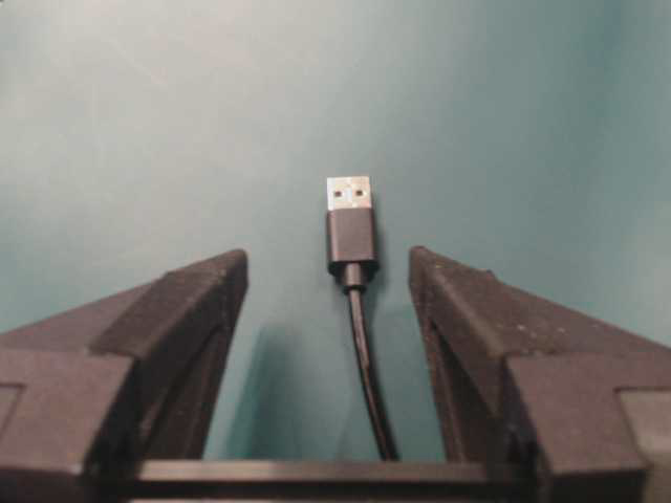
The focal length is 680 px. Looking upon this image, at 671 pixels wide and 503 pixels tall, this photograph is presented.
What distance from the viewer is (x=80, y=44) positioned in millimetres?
253

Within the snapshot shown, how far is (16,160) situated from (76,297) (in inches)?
2.48

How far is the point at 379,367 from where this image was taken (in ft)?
0.575

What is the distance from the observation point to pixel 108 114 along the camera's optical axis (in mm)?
235

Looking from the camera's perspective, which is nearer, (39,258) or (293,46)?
(39,258)

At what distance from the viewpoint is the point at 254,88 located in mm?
238

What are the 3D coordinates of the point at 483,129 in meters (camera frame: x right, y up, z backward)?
(0.049, 0.043, -0.221)

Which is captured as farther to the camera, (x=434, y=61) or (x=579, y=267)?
(x=434, y=61)

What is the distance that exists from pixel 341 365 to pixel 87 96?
13.8cm

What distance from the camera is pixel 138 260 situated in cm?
20.0

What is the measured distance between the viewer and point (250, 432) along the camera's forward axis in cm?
16.7

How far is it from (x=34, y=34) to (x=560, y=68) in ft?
0.633

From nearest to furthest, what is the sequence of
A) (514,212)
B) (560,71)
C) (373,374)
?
(373,374), (514,212), (560,71)

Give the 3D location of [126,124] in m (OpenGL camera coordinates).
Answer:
(-0.070, 0.047, -0.233)

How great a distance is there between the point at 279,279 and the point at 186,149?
62 millimetres

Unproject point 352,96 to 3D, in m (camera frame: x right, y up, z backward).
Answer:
(0.007, 0.057, -0.234)

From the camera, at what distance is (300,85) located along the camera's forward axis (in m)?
0.238

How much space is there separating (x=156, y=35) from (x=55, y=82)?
4.1 centimetres

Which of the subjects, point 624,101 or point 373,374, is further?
point 624,101

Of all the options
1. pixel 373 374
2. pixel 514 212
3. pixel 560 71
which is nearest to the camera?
pixel 373 374

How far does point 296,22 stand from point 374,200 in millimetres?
90

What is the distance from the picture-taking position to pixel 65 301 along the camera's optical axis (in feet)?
0.635

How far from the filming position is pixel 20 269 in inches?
7.95
